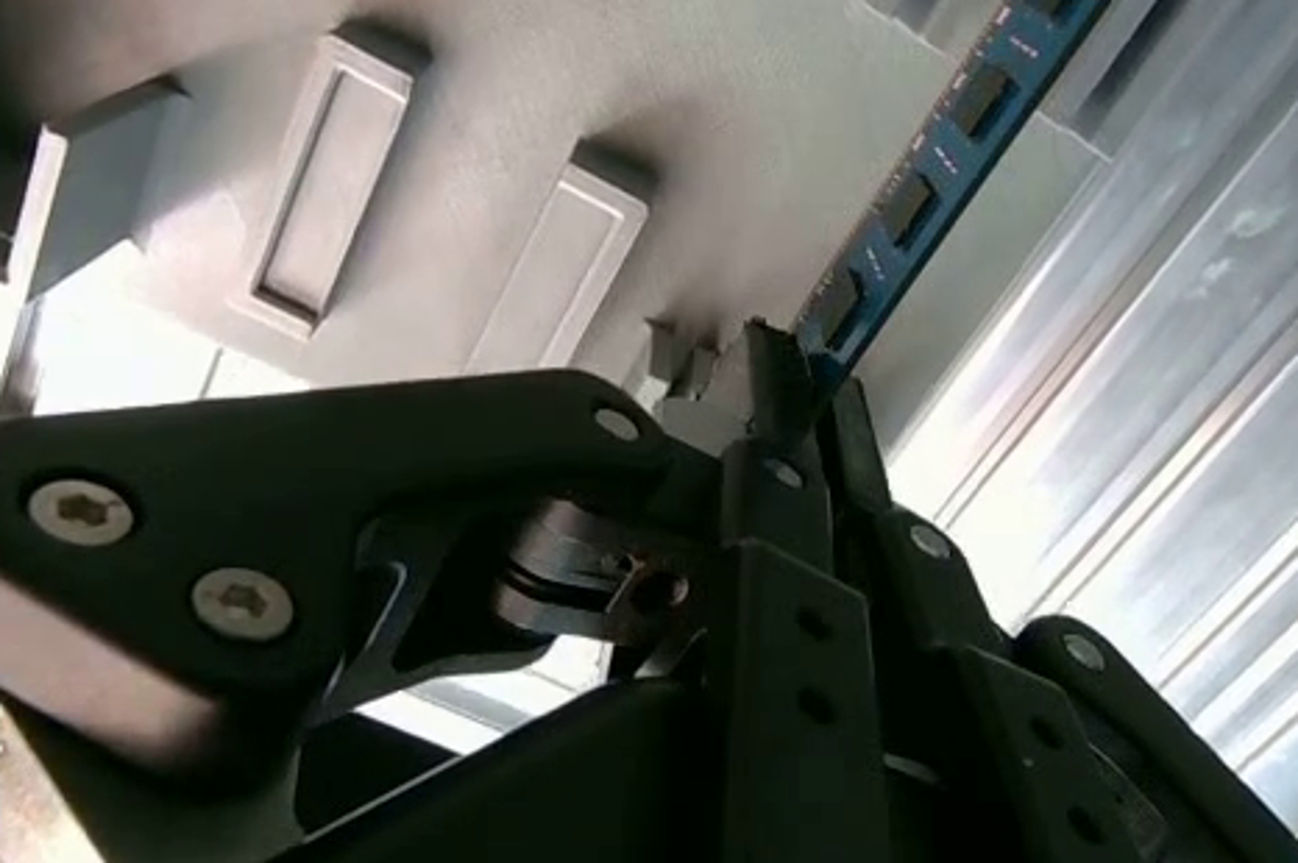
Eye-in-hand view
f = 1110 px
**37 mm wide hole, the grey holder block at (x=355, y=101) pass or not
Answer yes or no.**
Yes

